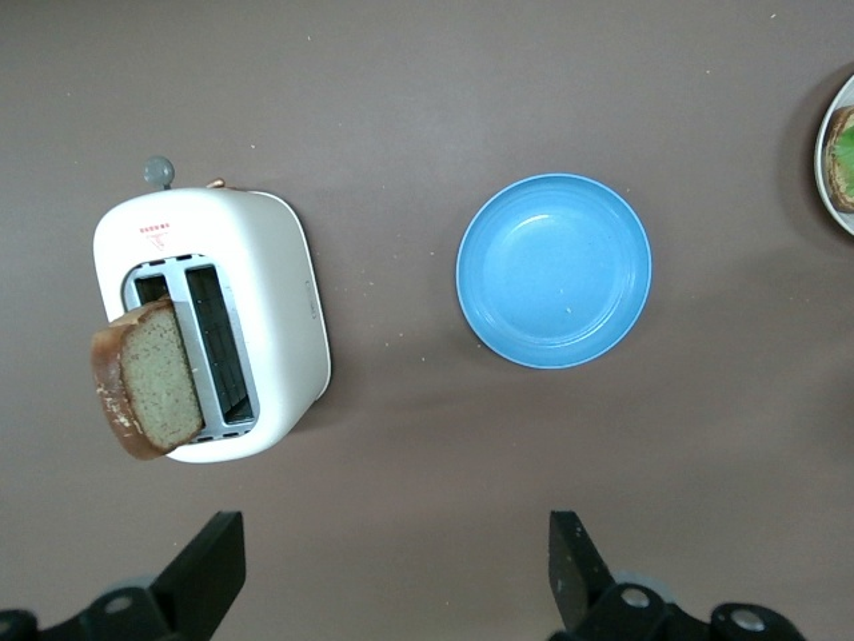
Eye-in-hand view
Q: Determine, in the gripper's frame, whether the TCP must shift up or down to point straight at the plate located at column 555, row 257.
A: Up.
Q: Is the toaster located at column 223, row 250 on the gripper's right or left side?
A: Left.
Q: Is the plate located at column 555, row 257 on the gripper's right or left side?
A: Right.
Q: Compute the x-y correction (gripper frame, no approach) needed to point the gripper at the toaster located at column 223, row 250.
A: 14.9 cm to the left / 9.9 cm up.
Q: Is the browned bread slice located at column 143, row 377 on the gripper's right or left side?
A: Left.
